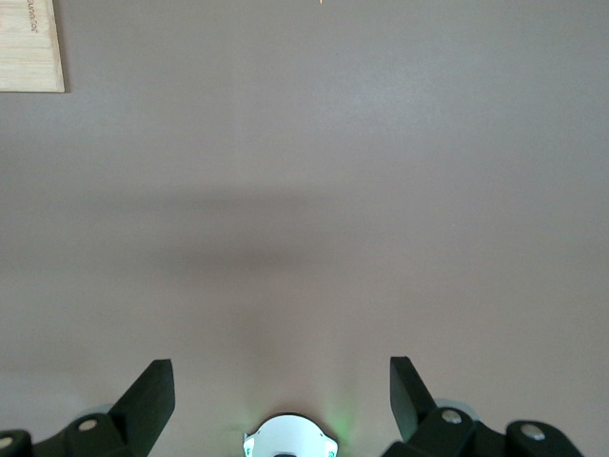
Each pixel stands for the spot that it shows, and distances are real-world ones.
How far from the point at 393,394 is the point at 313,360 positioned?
1.939 feet

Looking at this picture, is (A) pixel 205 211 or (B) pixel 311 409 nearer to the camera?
(A) pixel 205 211

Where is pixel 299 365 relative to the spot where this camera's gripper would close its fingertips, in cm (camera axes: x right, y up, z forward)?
(-0.4, -20.1, 54.5)

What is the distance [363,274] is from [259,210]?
0.216 meters

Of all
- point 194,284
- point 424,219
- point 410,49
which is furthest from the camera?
point 194,284

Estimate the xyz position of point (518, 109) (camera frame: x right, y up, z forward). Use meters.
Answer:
(0.333, 0.190, 0.575)

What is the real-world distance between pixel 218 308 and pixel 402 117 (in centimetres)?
46.7

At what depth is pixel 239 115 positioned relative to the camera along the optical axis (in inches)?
23.48

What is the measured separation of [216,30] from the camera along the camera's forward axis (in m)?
0.566

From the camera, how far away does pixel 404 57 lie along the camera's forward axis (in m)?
0.564

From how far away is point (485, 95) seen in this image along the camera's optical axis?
57.2 cm

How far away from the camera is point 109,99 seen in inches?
23.54

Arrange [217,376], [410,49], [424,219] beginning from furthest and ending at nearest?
[217,376], [424,219], [410,49]

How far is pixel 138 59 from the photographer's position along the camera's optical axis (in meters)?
0.581

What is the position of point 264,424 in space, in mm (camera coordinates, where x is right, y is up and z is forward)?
(-86, -391, 737)

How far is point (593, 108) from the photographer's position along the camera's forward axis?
1.867 ft

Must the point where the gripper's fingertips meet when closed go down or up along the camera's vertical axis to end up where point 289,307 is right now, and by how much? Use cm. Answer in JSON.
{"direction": "down", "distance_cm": 8.2}

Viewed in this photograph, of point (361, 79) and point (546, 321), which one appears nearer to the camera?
point (361, 79)

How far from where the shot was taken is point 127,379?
0.735 meters

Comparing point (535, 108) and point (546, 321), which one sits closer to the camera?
point (535, 108)

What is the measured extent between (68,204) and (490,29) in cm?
75.1

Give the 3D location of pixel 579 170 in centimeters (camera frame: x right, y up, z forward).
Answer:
(44.3, 9.6, 59.4)

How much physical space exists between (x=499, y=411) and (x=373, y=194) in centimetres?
50.1

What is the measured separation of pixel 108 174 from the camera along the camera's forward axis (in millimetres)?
630

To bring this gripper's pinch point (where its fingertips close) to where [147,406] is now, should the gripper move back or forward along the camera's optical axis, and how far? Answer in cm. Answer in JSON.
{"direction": "back", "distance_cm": 3.9}

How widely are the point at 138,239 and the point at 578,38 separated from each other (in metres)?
0.778

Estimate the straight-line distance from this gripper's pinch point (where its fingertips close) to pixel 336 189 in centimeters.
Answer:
47.7
